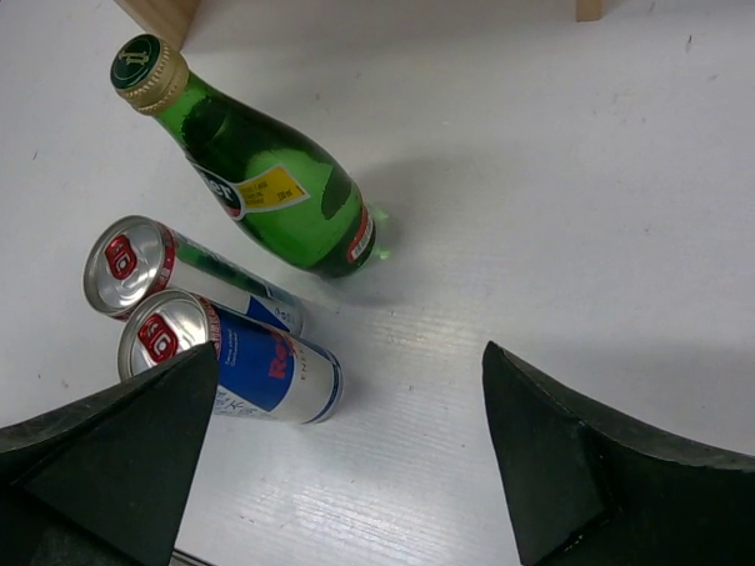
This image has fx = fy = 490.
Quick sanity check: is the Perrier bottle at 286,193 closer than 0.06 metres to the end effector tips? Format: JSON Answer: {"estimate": false}
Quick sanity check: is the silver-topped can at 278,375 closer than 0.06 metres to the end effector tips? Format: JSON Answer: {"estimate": false}
